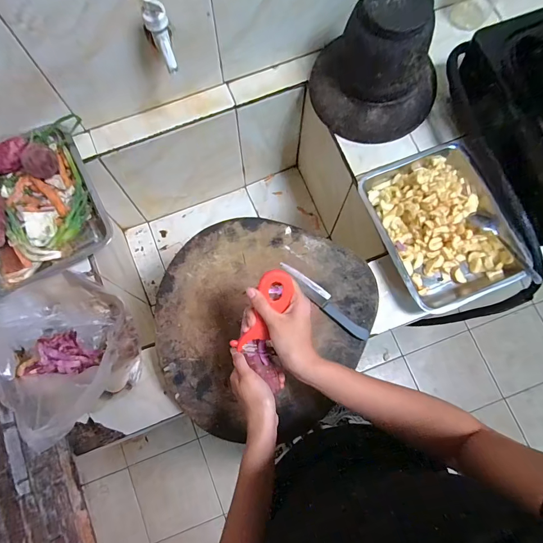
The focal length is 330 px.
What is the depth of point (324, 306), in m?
0.53
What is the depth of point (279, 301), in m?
0.39
